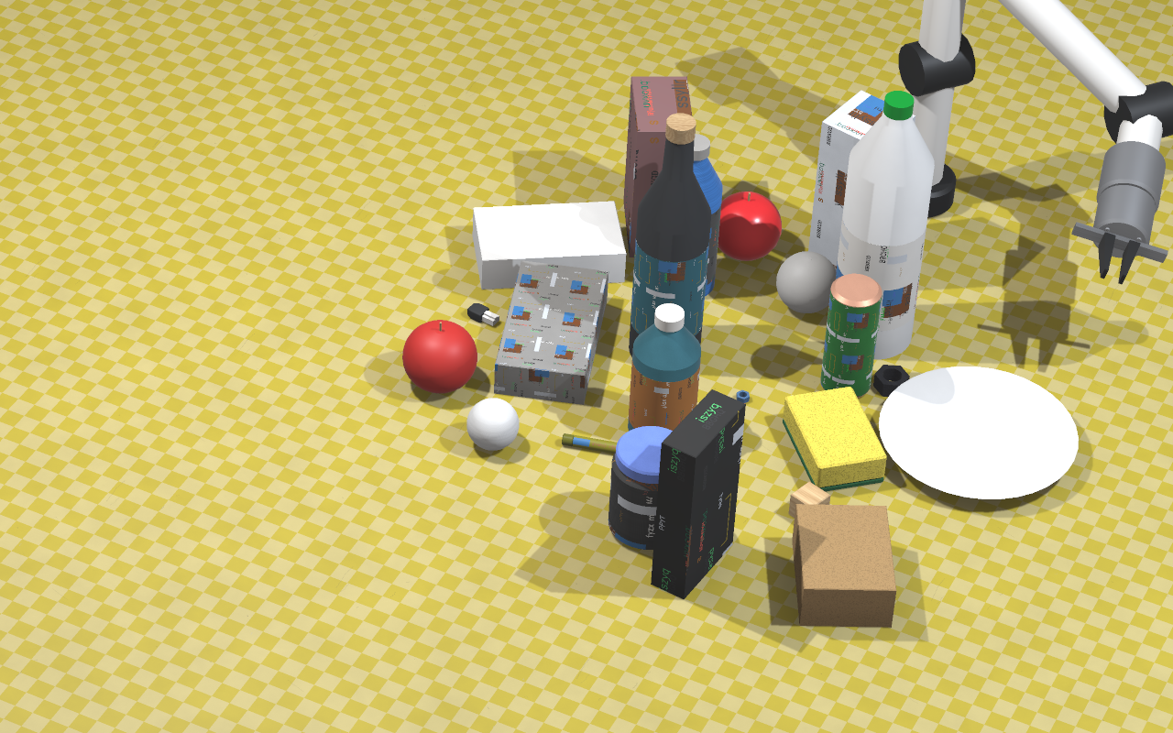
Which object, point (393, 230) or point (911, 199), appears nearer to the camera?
point (911, 199)

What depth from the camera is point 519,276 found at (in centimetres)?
379.8

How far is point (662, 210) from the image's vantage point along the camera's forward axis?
362.7 cm

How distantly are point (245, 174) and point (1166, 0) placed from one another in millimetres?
1159

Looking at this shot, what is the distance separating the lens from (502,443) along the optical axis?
11.882 feet

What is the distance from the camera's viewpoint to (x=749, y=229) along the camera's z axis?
385.1cm

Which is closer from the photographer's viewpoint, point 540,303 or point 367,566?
point 367,566

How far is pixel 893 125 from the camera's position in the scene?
11.862ft

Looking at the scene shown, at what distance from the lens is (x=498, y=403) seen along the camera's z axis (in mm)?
3622

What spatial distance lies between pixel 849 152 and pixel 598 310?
0.313 m

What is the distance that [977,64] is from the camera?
4.199 m

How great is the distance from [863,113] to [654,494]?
1.775ft

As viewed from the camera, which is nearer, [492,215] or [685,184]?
[685,184]

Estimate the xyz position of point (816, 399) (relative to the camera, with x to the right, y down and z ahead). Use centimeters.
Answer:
(23.8, 3.5, 367.4)

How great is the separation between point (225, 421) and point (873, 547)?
2.256 feet

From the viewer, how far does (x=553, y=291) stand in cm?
378.1

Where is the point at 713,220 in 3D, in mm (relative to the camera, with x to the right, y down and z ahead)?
(135, -156, 3785)
